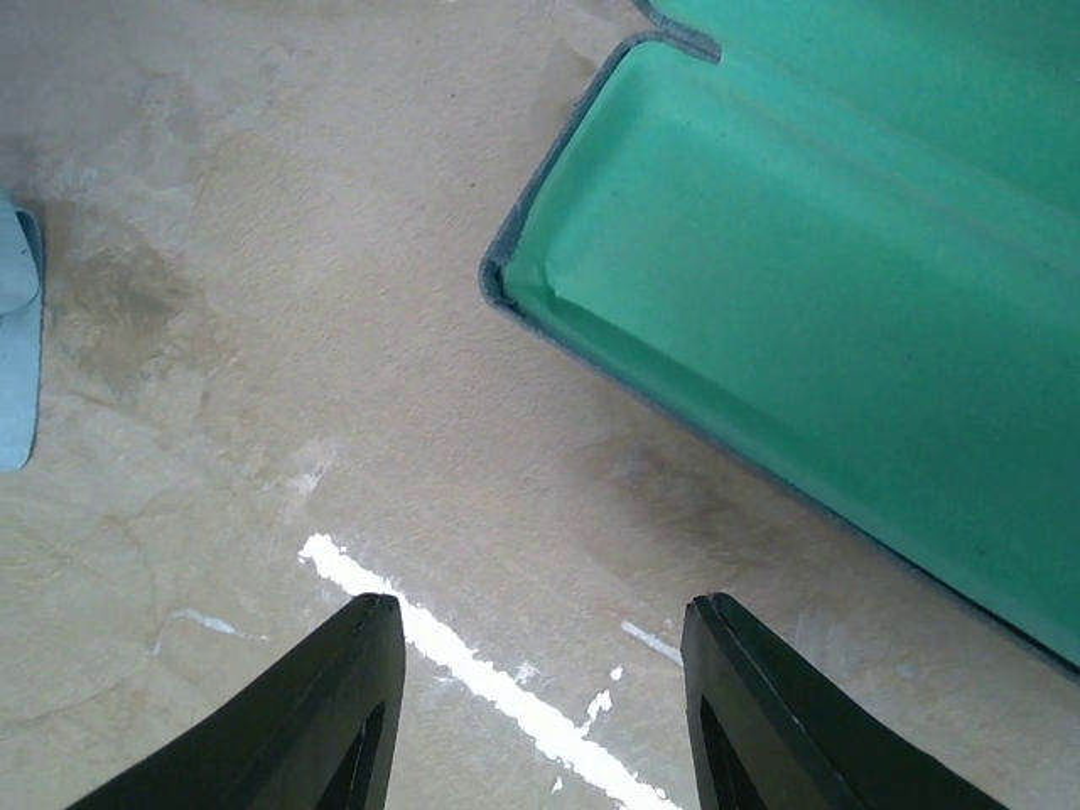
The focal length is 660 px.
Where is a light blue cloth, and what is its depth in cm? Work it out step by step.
Position in the image: (21, 235)
Opposite edges: (21, 210), (21, 466)
Size in pixels = 466 - 210 = 256 px
Actual size ≈ 7.5 cm
Depth = focal length * actual size / size in pixels = 660 * 7.5 / 256 = 19.3 cm
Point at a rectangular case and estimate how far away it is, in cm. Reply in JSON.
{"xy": [797, 220], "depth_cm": 14.0}
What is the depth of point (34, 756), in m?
0.185
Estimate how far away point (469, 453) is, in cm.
15.8
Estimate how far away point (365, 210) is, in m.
0.166
